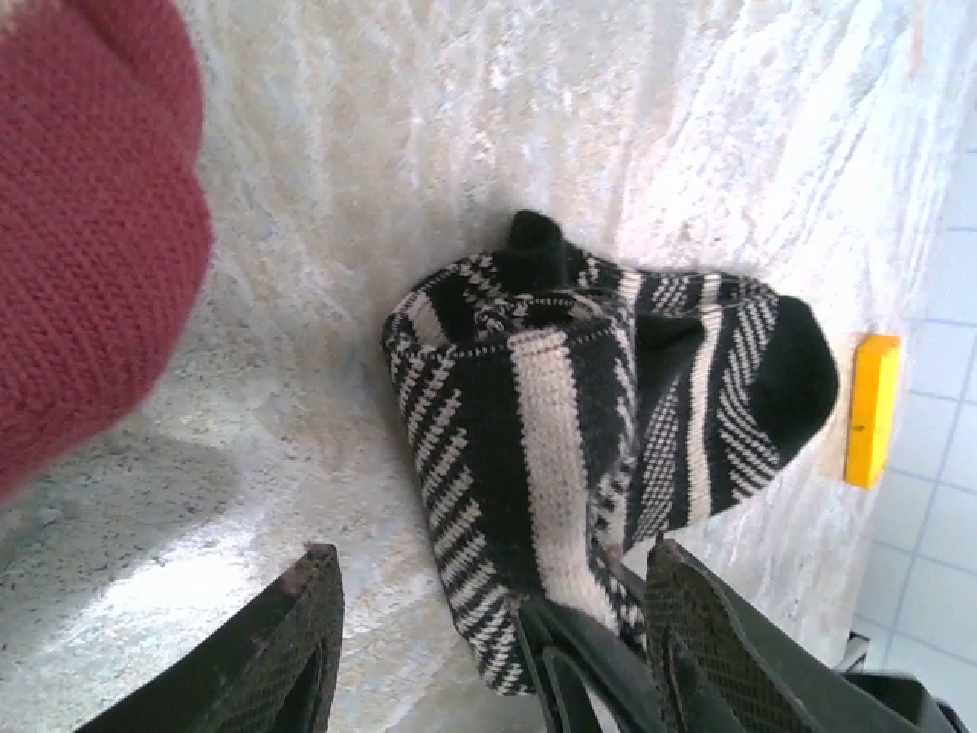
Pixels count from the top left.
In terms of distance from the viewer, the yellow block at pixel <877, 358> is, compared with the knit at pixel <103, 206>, farther.
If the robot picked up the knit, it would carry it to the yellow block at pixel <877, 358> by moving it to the right in the frame.
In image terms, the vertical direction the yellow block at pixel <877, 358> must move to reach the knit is up.
